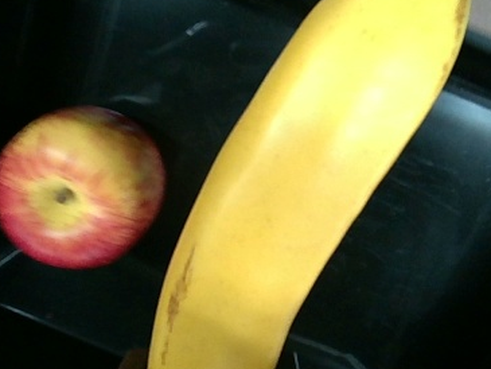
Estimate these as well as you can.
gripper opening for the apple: 3 inches
